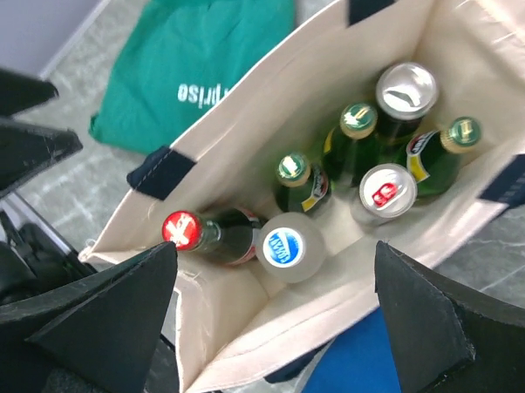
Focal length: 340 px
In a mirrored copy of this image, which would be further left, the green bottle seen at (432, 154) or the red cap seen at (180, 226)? The green bottle.
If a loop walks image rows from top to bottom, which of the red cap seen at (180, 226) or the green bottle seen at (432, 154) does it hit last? The red cap.
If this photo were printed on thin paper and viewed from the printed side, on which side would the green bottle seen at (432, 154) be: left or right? Right.
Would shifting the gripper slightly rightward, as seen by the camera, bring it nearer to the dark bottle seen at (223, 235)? No.
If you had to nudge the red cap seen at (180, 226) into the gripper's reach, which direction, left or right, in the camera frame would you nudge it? Right.
